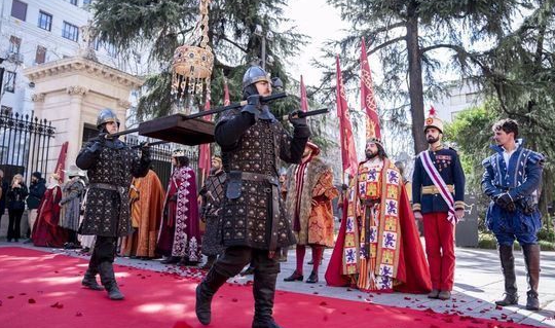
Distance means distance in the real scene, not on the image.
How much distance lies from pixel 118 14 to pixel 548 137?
13938mm

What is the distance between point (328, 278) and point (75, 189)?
6974 mm

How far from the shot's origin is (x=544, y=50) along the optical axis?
14093mm

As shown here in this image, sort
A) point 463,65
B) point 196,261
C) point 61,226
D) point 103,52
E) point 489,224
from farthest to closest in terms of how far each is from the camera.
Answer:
1. point 103,52
2. point 463,65
3. point 61,226
4. point 196,261
5. point 489,224

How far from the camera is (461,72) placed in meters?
13.4

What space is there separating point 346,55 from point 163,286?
11.2 meters

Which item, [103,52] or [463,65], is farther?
[103,52]

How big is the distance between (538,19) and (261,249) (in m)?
13.3

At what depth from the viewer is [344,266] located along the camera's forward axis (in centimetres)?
538

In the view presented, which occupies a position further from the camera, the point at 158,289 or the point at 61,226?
the point at 61,226

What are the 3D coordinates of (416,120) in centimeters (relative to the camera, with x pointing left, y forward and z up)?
(-418, 1294, 130)

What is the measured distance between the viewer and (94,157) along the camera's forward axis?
4226mm

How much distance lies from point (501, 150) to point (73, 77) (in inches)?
458

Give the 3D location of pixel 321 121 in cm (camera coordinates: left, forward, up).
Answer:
(-148, 1454, 142)

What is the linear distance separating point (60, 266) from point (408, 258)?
4.98 meters

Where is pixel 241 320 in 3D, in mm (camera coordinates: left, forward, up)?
(280, 3300, -1200)

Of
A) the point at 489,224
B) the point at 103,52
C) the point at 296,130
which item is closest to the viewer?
the point at 296,130

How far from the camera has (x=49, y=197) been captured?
10511 millimetres

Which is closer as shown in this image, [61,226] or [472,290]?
[472,290]

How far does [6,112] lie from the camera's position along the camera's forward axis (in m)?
12.3

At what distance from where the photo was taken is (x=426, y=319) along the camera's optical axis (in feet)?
11.6

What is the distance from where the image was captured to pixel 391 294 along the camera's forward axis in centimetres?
491

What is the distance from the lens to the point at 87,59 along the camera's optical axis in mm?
12376
